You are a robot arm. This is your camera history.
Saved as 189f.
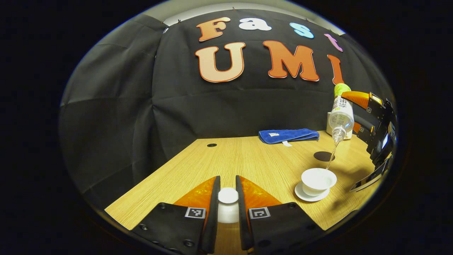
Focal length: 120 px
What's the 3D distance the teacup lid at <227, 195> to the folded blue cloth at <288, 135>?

~0.621 meters.

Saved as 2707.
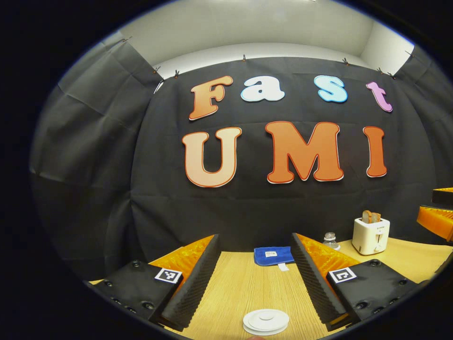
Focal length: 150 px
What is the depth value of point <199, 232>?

~0.718 meters.

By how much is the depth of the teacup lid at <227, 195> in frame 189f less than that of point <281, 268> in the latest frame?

0.363 meters.

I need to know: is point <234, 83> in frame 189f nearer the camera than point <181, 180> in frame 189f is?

No.

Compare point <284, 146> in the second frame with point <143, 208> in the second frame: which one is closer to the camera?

Point <284, 146> in the second frame.

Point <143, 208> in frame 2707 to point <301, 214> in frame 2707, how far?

~0.824 meters.

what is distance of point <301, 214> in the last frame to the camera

~0.582 meters.

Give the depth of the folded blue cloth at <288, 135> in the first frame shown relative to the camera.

~0.601 meters.

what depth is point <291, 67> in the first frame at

~0.517 meters.

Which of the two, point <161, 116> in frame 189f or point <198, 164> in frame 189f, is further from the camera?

Point <161, 116> in frame 189f.

